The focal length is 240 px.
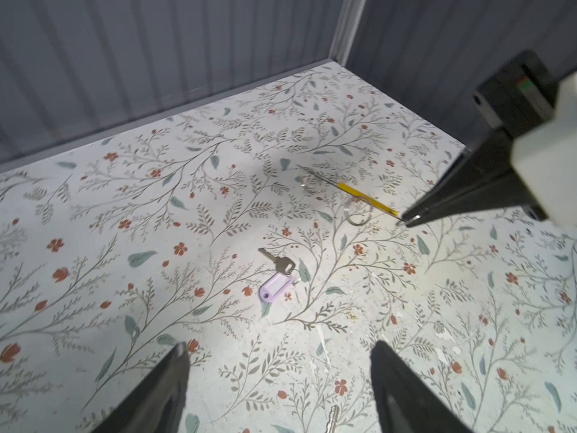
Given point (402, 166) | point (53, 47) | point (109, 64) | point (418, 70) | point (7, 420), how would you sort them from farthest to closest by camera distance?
1. point (418, 70)
2. point (402, 166)
3. point (109, 64)
4. point (53, 47)
5. point (7, 420)

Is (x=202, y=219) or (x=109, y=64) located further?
(x=109, y=64)

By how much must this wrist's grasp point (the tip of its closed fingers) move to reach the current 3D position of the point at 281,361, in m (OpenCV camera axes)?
(-0.004, 0.093, 0.165)

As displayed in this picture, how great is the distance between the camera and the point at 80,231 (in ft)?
0.964

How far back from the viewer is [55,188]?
31.9 cm

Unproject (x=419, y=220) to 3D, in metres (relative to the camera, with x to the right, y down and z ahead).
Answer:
(0.099, 0.003, 0.189)

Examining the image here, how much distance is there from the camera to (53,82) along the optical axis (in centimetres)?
33.4

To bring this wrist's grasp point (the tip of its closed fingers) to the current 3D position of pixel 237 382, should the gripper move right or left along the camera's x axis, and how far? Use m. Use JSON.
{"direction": "left", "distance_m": 0.047}

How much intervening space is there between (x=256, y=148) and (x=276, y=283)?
0.779ft

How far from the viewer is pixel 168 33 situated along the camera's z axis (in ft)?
1.307

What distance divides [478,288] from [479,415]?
15.2cm

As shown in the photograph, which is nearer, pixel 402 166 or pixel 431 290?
pixel 431 290

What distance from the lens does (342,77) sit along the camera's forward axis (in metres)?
0.641

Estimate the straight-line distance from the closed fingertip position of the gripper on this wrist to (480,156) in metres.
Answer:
0.162

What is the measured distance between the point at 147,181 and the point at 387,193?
390 mm

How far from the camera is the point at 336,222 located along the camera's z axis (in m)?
0.376

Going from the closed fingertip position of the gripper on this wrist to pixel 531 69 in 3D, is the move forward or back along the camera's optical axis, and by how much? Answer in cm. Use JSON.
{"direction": "forward", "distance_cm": 4.4}

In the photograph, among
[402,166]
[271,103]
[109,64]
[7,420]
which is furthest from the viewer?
[271,103]

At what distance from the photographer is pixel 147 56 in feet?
1.303

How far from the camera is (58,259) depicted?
27.1 centimetres

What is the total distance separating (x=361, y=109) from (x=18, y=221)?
24.61 inches

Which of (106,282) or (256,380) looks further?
(106,282)

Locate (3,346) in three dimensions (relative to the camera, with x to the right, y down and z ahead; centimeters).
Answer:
(-27.2, 11.5, 22.0)

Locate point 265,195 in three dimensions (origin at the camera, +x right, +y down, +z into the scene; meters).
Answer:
(-0.036, -0.030, 0.379)

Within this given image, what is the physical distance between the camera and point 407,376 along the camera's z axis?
0.075m

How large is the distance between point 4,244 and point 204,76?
40.5 centimetres

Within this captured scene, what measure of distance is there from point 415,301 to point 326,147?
28.6 cm
